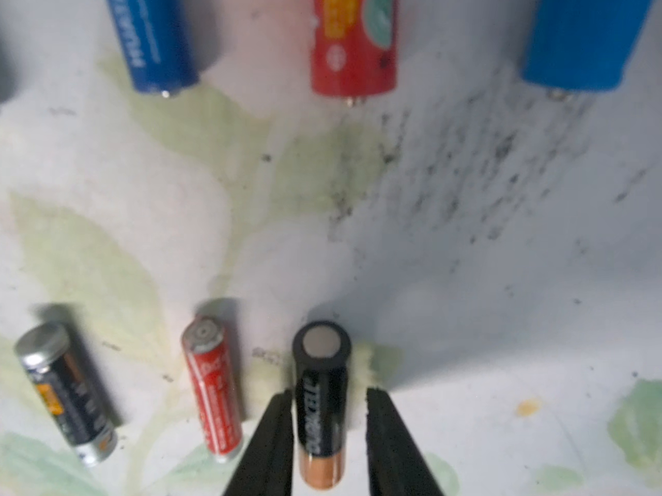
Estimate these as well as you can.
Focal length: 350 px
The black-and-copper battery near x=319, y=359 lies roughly 1.0 in from the fingertips.
